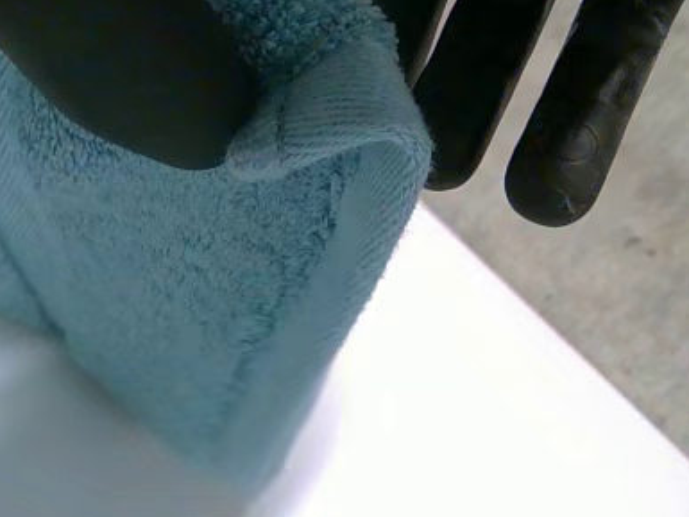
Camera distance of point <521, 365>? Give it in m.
About 0.535 m.
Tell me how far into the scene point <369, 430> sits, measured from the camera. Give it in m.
About 0.344 m.
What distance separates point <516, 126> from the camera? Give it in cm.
About 63.2 cm.
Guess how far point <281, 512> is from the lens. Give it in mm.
About 268 mm.
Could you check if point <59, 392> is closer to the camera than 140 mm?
No.
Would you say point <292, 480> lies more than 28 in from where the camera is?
No.
